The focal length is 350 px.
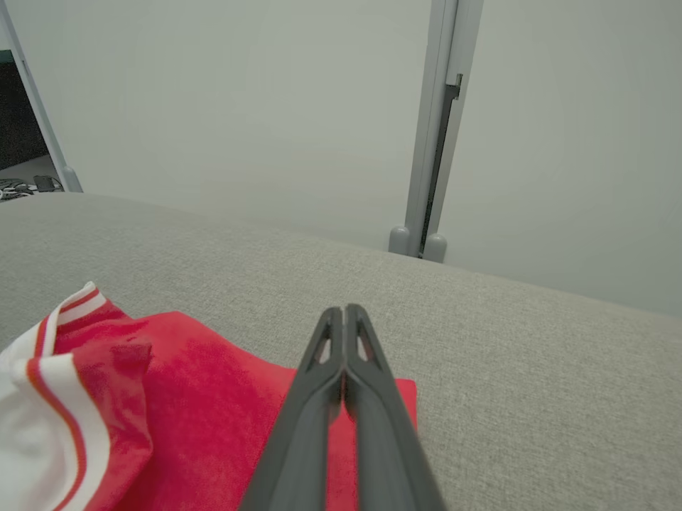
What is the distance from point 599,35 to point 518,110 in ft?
0.399

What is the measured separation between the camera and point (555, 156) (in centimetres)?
51.1

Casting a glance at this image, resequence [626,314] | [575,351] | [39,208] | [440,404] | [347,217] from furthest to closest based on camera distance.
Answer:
[347,217]
[39,208]
[626,314]
[575,351]
[440,404]

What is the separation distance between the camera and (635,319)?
0.303 metres

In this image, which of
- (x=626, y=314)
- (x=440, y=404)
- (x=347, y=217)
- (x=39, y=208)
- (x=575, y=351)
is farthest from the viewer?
(x=347, y=217)

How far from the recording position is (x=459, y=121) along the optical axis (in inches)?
21.13

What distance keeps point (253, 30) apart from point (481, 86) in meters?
0.384

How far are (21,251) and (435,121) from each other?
1.860 feet

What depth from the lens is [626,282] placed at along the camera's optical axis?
0.557 metres

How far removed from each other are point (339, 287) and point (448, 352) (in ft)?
0.357

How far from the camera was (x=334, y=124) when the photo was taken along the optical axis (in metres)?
0.614

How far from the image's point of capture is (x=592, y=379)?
0.751 feet

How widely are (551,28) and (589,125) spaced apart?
5.43 inches

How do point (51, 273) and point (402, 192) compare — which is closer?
point (51, 273)

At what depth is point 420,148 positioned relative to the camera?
581 mm

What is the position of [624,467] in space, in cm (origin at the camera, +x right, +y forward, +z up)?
(14.6, 17.7, -10.9)

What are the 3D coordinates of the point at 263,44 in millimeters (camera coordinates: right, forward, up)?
(-133, 589, 360)

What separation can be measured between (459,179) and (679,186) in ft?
0.959

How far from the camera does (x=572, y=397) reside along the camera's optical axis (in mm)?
215

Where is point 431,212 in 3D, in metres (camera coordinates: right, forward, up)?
(0.160, 0.627, 0.076)

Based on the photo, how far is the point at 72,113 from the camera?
0.842 meters

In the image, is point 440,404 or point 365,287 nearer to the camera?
point 440,404
